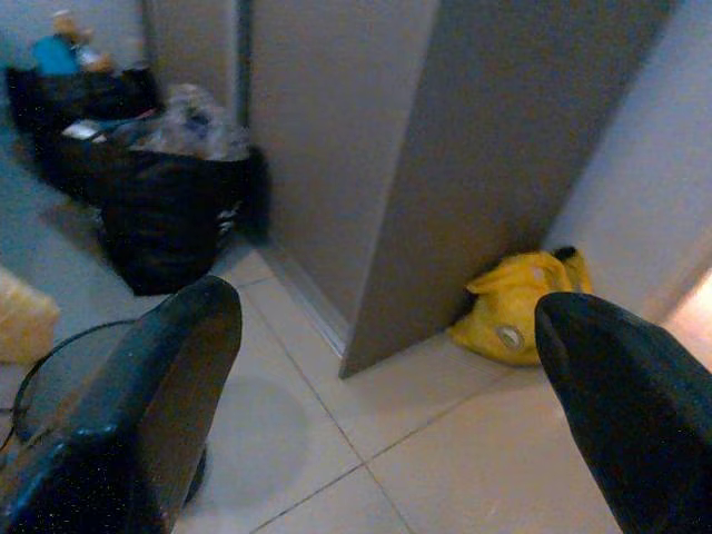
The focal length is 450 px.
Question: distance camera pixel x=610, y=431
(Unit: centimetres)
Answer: Roughly 7.5 centimetres from the viewpoint.

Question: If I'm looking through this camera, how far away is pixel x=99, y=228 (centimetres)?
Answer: Pixel x=99, y=228 sits about 105.4 centimetres away.

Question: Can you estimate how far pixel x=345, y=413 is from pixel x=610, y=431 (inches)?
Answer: Approximately 34.6 inches.

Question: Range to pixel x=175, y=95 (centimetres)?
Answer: Around 105.2 centimetres.

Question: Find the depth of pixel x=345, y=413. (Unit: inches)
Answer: Depth: 35.8 inches.

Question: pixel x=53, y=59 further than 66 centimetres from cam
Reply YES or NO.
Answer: YES

